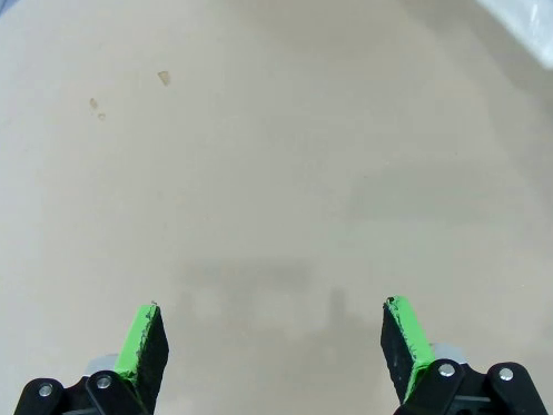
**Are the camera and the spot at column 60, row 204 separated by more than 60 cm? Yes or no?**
no

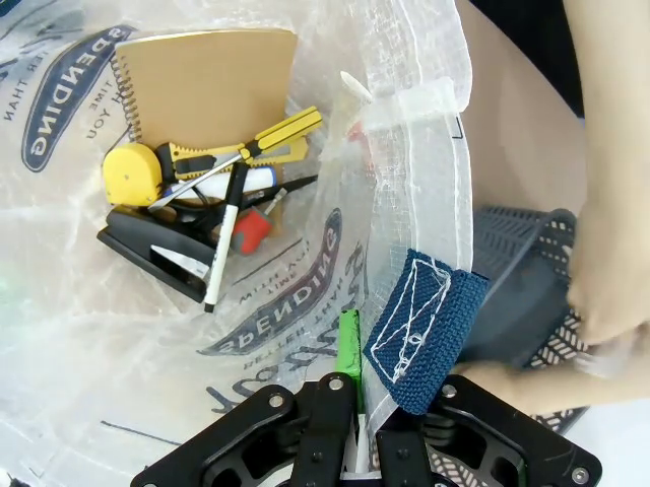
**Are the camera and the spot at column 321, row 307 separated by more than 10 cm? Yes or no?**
yes

